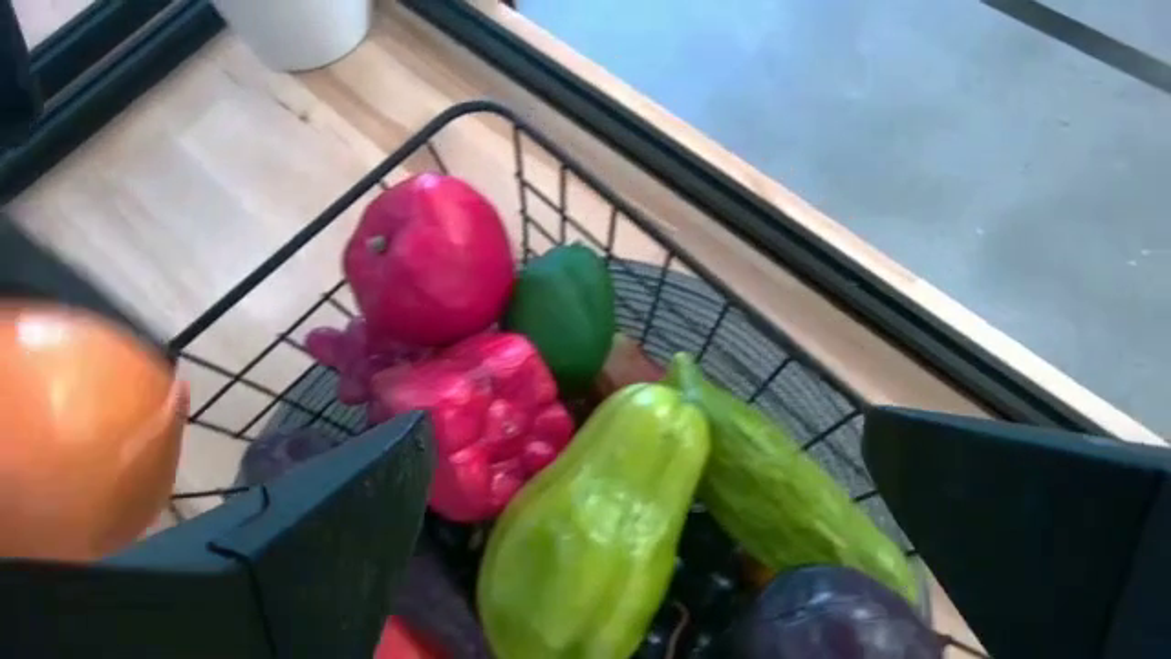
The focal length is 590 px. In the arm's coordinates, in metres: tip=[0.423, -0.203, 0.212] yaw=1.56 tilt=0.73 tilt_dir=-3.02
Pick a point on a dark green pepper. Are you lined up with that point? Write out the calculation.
Dark green pepper: at (566, 312)
Where the gripper would land if lowered vertically: (658, 484)
Gap right in the picture ~ -0.036 m
Gap up in the picture ~ 0.072 m
Picture right, in the arm's axes = (cos(yaw), sin(yaw)) = (cos(1.56), sin(1.56)) = (0.011, 1.000)
Picture up, in the arm's axes = (-sin(yaw), cos(yaw)) = (-1.000, 0.011)
Move = gap right * picture right + gap up * picture up = -0.036 * (0.011, 1.000) + 0.072 * (-1.000, 0.011) = (-0.072, -0.035) m
Goal = tip + move = (0.423, -0.203) + (-0.072, -0.035) = (0.351, -0.238) m
Length of the move = sqrt((-0.072)**2 + (-0.035)**2) = 0.080 m
Lined up (within 0.02 m)? 0.080 >= 0.02, so no
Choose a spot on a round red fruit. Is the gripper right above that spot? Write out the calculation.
Round red fruit: at (429, 257)
Where the gripper would land if lowered vertically: (658, 484)
Gap right in the picture ~ -0.082 m
Gap up in the picture ~ 0.081 m
Picture right, in the arm's axes = (cos(yaw), sin(yaw)) = (cos(1.56), sin(1.56)) = (0.011, 1.000)
Picture up, in the arm's axes = (-sin(yaw), cos(yaw)) = (-1.000, 0.011)
Move = gap right * picture right + gap up * picture up = -0.082 * (0.011, 1.000) + 0.081 * (-1.000, 0.011) = (-0.082, -0.081) m
Goal = tip + move = (0.423, -0.203) + (-0.082, -0.081) = (0.341, -0.284) m
Length of the move = sqrt((-0.082)**2 + (-0.081)**2) = 0.115 m
Lined up (within 0.02 m)? 0.115 >= 0.02, so no
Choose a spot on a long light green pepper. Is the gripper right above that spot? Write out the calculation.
Long light green pepper: at (586, 522)
Where the gripper would land if lowered vertically: (658, 484)
Gap right in the picture ~ -0.023 m
Gap up in the picture ~ -0.011 m
Picture right, in the arm's axes = (cos(yaw), sin(yaw)) = (cos(1.56), sin(1.56)) = (0.011, 1.000)
Picture up, in the arm's axes = (-sin(yaw), cos(yaw)) = (-1.000, 0.011)
Move = gap right * picture right + gap up * picture up = -0.023 * (0.011, 1.000) + (-0.011) * (-1.000, 0.011) = (0.011, -0.023) m
Goal = tip + move = (0.423, -0.203) + (0.011, -0.023) = (0.434, -0.226) m
Length of the move = sqrt(0.011**2 + (-0.023)**2) = 0.025 m
Lined up (within 0.02 m)? 0.025 >= 0.02, so no
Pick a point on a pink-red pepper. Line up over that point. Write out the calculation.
Pink-red pepper: at (480, 418)
Where the gripper would land if lowered vertically: (658, 484)
Gap right in the picture ~ -0.062 m
Gap up in the picture ~ 0.024 m
Picture right, in the arm's axes = (cos(yaw), sin(yaw)) = (cos(1.56), sin(1.56)) = (0.011, 1.000)
Picture up, in the arm's axes = (-sin(yaw), cos(yaw)) = (-1.000, 0.011)
Move = gap right * picture right + gap up * picture up = -0.062 * (0.011, 1.000) + 0.024 * (-1.000, 0.011) = (-0.025, -0.062) m
Goal = tip + move = (0.423, -0.203) + (-0.025, -0.062) = (0.398, -0.265) m
Length of the move = sqrt((-0.025)**2 + (-0.062)**2) = 0.067 m
Lined up before the move (within 0.02 m)? 0.067 >= 0.02, so no
